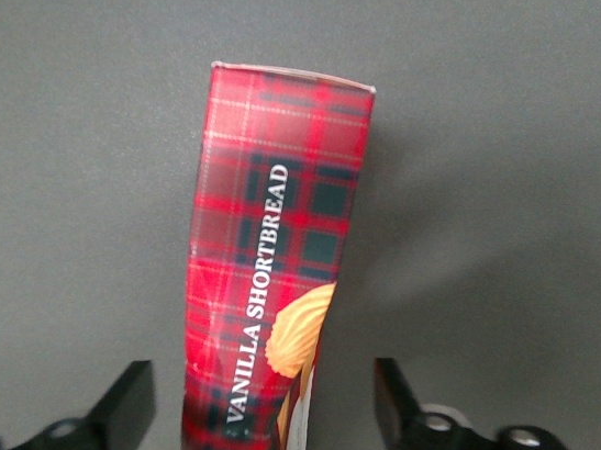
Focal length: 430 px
Tell me the distance between the camera and the spot at pixel column 36, row 206. In inches, please. Leave out the unit.
Answer:
8.3
distance camera the spot at pixel column 210, row 270
In inches, please. Leave out the unit.
Answer:
4.1
What's the z-distance of the spot at pixel column 535, row 366 from the camera in inches? Leave out the unit.
Answer:
8.3
How far away does the spot at pixel column 177, row 346 sit from the point where this was shot in inches? Leave out the unit.
Answer:
8.6
the depth at the spot at pixel column 376, row 267 in inches? Leave out the unit.
Answer:
8.1
I want to know how far the spot at pixel column 592, row 48 is from the camera. In inches, please. Leave out the unit.
Answer:
7.4
the depth at the spot at pixel column 132, row 280 in inches? Leave out the unit.
Answer:
8.5
What distance separates the spot at pixel column 177, row 346 from the spot at pixel column 36, row 206 in inches? Leave out the unit.
Answer:
4.0
